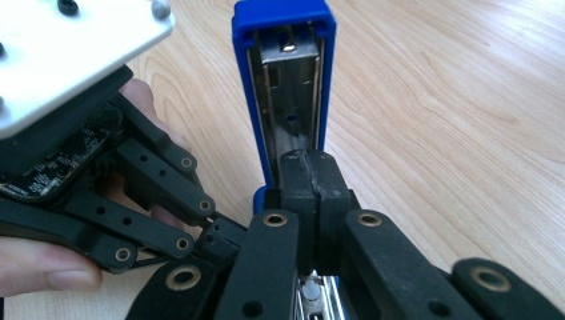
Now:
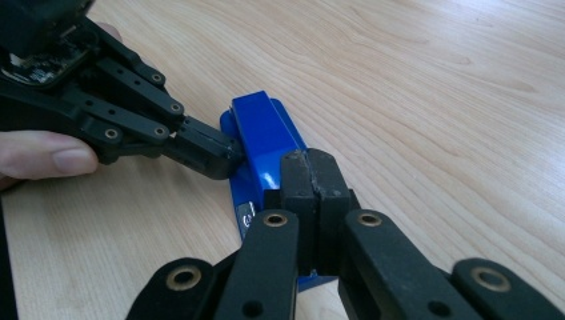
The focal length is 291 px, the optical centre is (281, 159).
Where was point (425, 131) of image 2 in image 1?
[503, 259]
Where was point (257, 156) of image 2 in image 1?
moved
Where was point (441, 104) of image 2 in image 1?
[527, 222]
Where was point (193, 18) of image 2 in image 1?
hidden
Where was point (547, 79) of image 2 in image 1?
out of view
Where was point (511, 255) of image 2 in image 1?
out of view
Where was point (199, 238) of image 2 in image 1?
out of view
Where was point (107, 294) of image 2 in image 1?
out of view
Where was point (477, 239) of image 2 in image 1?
out of view
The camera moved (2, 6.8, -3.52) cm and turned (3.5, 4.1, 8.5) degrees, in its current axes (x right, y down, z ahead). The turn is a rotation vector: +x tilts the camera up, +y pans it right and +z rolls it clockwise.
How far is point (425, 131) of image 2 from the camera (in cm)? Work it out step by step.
Match in image 1: (503, 259)
Lens distortion: small
Without the rotation = (503, 259) rotated by (-3.5, -4.1, -8.5) degrees = (488, 242)
Parallax in y = 242 - 131 = 111 px
Pixels from centre = 242 - 159 = 83 px
Depth = (focal length × move down - pixels from centre × move ahead) / parallax = (291 × 6.8 - 83 × (-3.52)) / 111 = (1978.8 - (-292.16)) / 111 = 2270.96 / 111 = 20.5 cm
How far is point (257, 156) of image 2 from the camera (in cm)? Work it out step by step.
Match in image 1: it moved, so can't triangulate
Depth ≈ 13.1 cm
